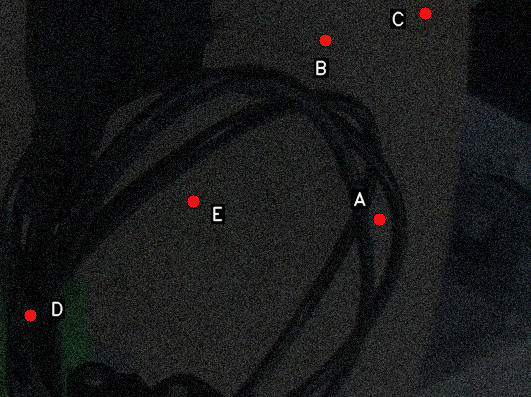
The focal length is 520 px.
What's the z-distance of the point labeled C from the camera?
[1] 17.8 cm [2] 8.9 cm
1
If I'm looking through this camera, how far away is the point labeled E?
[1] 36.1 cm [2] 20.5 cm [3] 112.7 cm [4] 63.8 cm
2
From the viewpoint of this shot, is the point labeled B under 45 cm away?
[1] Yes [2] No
1
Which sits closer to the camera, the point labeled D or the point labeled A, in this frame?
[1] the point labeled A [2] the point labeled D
2
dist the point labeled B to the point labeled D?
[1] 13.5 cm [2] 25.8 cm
1
